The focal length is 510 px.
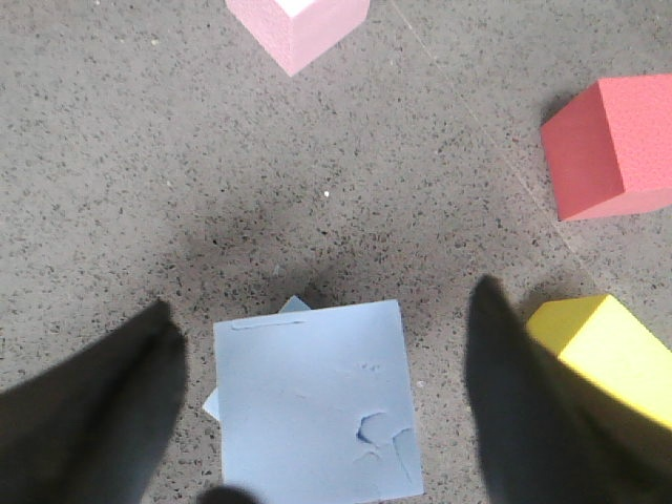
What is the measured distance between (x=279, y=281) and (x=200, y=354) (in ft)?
0.184

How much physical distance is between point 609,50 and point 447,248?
176 millimetres

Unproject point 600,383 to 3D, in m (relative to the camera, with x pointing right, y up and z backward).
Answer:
(0.116, -0.068, -0.228)

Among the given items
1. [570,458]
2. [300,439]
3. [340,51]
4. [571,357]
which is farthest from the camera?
[340,51]

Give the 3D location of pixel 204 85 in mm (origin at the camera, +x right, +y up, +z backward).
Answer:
(-78, 84, -304)

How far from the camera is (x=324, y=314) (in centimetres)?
16.5

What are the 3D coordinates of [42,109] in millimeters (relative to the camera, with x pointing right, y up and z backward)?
(-165, 67, -291)

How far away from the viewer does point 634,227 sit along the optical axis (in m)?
0.314

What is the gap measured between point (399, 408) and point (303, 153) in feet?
0.582

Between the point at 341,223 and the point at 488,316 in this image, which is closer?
the point at 488,316

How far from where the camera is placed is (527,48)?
334 millimetres

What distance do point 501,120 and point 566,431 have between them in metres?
0.272

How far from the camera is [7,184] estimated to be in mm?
280

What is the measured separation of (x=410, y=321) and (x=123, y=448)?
21.6 cm

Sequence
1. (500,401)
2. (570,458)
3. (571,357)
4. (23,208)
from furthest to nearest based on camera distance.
(23,208) → (571,357) → (500,401) → (570,458)

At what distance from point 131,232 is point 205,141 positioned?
65mm

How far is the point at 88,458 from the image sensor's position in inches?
3.02

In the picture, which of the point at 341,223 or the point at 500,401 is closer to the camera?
the point at 500,401

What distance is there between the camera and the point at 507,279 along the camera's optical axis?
0.299 meters

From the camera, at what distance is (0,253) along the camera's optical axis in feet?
0.892

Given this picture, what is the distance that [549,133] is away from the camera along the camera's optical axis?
0.310m

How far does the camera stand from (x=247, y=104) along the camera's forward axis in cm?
30.5
